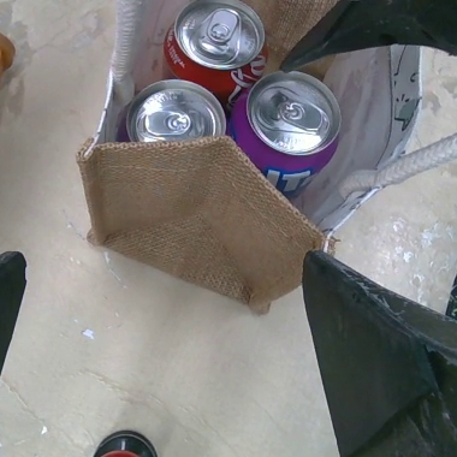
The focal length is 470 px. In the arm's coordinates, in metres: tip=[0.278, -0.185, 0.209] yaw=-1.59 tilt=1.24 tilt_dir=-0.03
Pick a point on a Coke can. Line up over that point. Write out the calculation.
Coke can: at (215, 39)
Spot straight below the gripper: (164, 330)
Offset right in the image: about 0.028 m
Offset up in the image: about 0.152 m
Image right, in the arm's axes = (cos(yaw), sin(yaw)) = (cos(-1.59), sin(-1.59)) = (-0.019, -1.000)
Image up, in the arm's axes = (-sin(yaw), cos(yaw)) = (1.000, -0.019)
Move = offset right * image right + offset up * image up = 0.028 * (-0.019, -1.000) + 0.152 * (1.000, -0.019) = (0.151, -0.031) m
Goal = tip + move = (0.278, -0.185) + (0.151, -0.031) = (0.429, -0.216) m
Length of the move = sqrt(0.151^2 + (-0.031)^2) = 0.154 m
Lined up before the move (within 0.02 m)? 0.154 >= 0.02, so no
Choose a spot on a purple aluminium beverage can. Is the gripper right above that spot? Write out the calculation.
Purple aluminium beverage can: at (285, 123)
Spot straight below the gripper: (164, 330)
Offset right in the image: about 0.066 m
Offset up in the image: about 0.098 m
Image right, in the arm's axes = (cos(yaw), sin(yaw)) = (cos(-1.59), sin(-1.59)) = (-0.019, -1.000)
Image up, in the arm's axes = (-sin(yaw), cos(yaw)) = (1.000, -0.019)
Move = offset right * image right + offset up * image up = 0.066 * (-0.019, -1.000) + 0.098 * (1.000, -0.019) = (0.097, -0.068) m
Goal = tip + move = (0.278, -0.185) + (0.097, -0.068) = (0.375, -0.253) m
Length of the move = sqrt(0.097^2 + (-0.068)^2) = 0.118 m
Lined up (within 0.02 m)? 0.118 >= 0.02, so no
